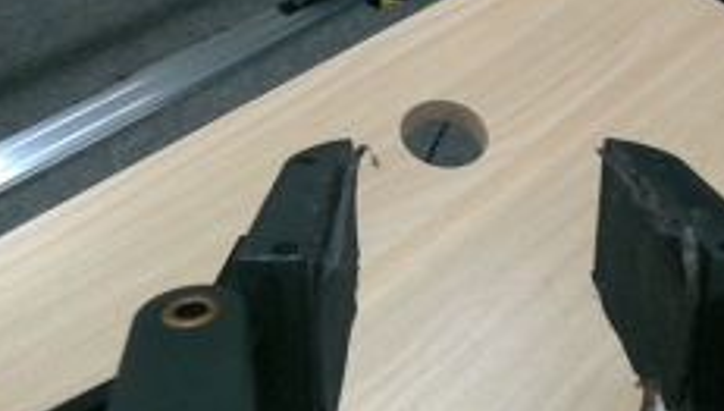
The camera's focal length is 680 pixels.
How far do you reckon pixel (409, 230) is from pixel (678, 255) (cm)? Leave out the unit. 26.3
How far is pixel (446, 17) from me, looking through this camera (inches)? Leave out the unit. 17.0
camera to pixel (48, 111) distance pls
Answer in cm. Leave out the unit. 118.2
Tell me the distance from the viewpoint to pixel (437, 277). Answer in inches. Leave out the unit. 12.7
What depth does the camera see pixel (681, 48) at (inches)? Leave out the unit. 16.8
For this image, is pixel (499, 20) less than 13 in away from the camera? no
